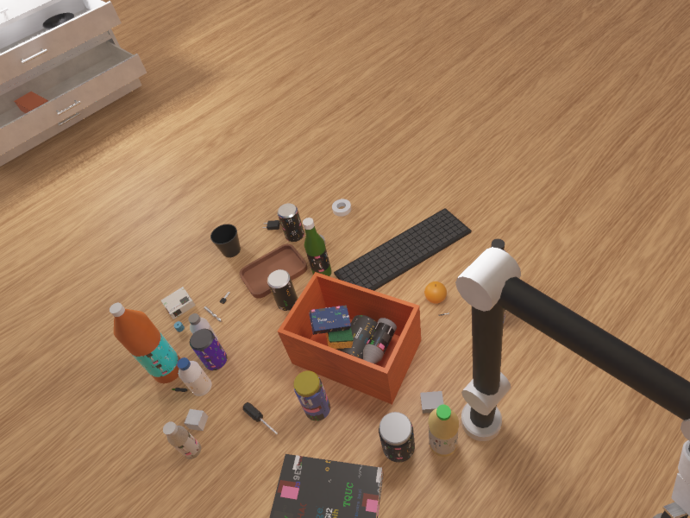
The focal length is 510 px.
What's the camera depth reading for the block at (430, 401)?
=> approx. 126 centimeters
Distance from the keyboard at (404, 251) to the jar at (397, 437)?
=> approx. 63 centimeters
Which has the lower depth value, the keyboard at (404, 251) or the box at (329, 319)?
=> the box
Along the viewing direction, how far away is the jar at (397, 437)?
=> approx. 111 centimeters
